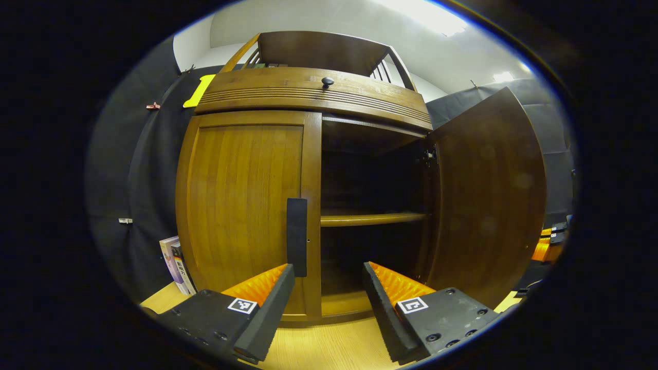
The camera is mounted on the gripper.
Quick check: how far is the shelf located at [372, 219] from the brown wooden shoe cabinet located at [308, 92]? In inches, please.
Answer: I get 12.6 in.
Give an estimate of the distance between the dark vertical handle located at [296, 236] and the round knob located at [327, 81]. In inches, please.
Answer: 13.3 in
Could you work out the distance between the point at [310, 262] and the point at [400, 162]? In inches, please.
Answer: Best guess: 16.3 in.
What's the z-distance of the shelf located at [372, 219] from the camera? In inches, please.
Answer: Depth: 11.8 in.
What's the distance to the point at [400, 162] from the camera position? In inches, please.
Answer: The camera is 18.7 in from the point at [400, 162].
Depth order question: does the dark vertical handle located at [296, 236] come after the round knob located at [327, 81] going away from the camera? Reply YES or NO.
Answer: NO
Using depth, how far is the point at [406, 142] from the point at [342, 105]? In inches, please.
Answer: I get 9.4 in.
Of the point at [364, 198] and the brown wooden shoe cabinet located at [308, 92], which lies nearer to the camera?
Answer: The brown wooden shoe cabinet located at [308, 92].
